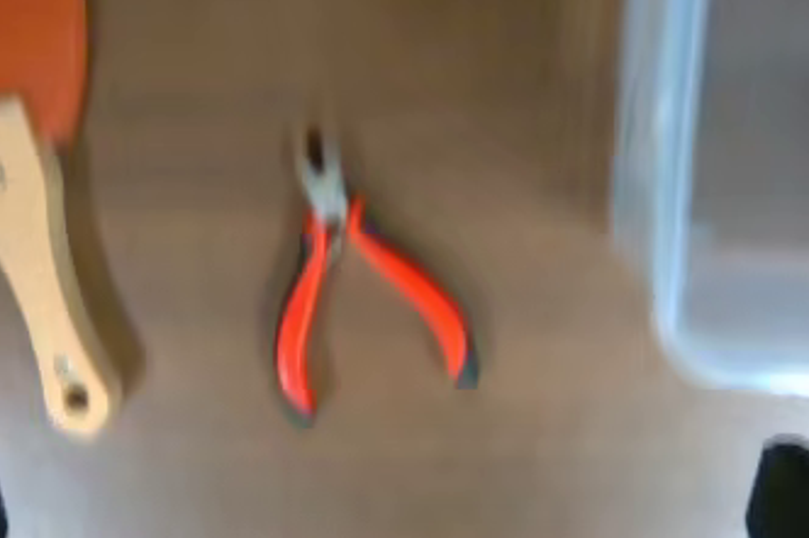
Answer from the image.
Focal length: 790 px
lateral delta fingertips to the wooden handle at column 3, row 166
A) right 13.7 centimetres B) left 13.7 centimetres
B)
Depth of the wooden handle from the viewer?
A) 14.3 centimetres B) 56.9 centimetres C) 113.6 centimetres D) 28.5 centimetres
D)
